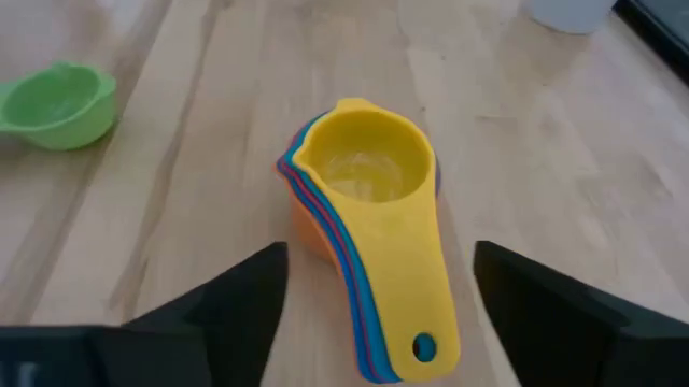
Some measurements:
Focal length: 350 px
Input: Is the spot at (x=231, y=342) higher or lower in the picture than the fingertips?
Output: The spot at (x=231, y=342) is lower in the picture.
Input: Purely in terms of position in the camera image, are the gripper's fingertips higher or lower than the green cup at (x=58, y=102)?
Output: The gripper's fingertips are lower in the camera image.
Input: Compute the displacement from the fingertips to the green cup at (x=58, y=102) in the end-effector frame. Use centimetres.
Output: Move 20.4 cm to the left, 3.3 cm up and 14.2 cm forward.
